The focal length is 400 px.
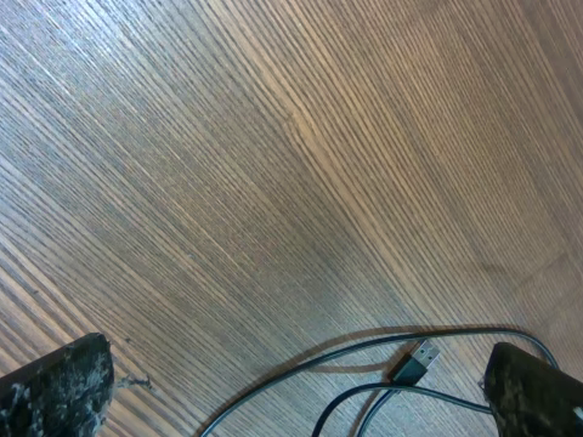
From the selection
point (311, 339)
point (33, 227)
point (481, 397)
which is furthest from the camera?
point (481, 397)

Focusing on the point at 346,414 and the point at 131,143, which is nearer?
the point at 131,143

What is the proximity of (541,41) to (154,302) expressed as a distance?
237 millimetres

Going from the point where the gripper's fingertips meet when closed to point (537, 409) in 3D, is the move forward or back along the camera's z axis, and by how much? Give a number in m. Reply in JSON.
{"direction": "back", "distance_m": 0.021}

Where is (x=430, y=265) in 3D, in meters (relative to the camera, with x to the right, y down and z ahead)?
(0.077, 0.026, 0.215)

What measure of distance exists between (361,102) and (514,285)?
146 mm

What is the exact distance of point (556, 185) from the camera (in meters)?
0.22

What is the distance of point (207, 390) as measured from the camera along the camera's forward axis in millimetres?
201

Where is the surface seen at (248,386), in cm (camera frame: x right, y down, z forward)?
(-2.2, 8.8, 20.6)

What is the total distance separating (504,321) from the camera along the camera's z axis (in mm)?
236

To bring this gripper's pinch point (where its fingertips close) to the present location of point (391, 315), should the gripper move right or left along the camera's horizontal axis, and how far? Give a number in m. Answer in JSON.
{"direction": "right", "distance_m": 0.053}

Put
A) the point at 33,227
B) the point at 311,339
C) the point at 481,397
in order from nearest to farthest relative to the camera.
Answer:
the point at 33,227 < the point at 311,339 < the point at 481,397

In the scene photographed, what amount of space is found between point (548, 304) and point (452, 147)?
126 mm

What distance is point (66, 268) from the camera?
0.17 metres

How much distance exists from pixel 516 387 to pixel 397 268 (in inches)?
5.13

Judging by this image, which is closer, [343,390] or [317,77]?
[317,77]

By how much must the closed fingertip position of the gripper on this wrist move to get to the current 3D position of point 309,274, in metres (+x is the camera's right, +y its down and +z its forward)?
(0.007, -0.005, 0.105)

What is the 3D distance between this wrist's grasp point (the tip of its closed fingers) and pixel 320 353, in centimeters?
12.3

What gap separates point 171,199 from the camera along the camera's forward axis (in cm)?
17.7

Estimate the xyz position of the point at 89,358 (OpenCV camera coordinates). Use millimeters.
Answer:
(-44, 31, 87)

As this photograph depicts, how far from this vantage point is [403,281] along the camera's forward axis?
0.700 ft

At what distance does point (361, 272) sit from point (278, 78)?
0.10m

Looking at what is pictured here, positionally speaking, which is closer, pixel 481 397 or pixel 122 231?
pixel 122 231

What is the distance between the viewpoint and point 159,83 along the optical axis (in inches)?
6.54

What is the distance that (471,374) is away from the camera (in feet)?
0.78

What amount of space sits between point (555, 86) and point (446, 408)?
0.20 meters

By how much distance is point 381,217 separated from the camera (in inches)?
7.97
